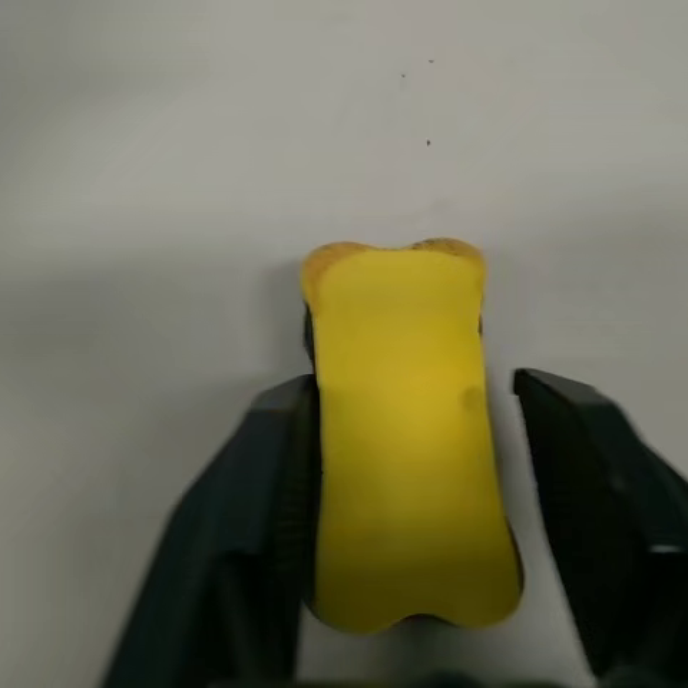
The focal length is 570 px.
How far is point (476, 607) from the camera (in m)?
0.086
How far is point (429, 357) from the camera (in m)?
0.099
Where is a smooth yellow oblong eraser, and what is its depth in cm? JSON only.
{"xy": [414, 536], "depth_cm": 8.8}
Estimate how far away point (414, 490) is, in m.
0.090
